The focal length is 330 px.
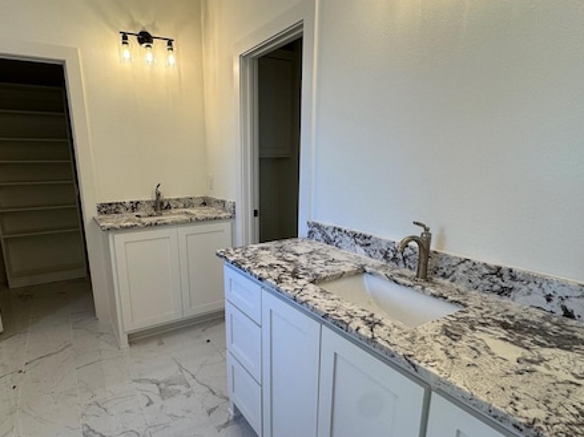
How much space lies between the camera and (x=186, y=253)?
96.7 inches

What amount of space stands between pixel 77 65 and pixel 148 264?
1.52m

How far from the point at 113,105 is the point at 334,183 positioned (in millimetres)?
1873

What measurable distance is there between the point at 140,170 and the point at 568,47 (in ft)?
8.41

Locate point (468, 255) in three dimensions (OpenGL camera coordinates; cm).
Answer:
(60, -14, -122)

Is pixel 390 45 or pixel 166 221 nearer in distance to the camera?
pixel 390 45

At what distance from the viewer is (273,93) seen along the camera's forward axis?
320cm

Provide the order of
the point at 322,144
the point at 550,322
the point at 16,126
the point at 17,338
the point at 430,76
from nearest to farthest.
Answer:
the point at 550,322 → the point at 430,76 → the point at 322,144 → the point at 17,338 → the point at 16,126

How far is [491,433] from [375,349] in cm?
27

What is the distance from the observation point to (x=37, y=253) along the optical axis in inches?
135

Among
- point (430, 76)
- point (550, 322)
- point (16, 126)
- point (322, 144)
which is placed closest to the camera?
point (550, 322)

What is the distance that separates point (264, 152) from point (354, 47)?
172 centimetres

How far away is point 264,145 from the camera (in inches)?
125

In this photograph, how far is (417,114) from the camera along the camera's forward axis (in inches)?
52.5

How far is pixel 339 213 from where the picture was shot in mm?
1687

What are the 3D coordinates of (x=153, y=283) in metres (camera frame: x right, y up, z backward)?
(-1.05, -0.49, -2.34)

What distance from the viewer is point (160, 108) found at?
8.69 ft

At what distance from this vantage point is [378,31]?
4.75 ft

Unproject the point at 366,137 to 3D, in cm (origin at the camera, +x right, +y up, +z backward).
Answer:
(31, 35, -153)

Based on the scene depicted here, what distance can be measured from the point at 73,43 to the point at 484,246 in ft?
9.18

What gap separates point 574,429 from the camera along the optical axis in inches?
22.2

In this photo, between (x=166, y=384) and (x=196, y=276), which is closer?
(x=166, y=384)

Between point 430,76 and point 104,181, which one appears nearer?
point 430,76
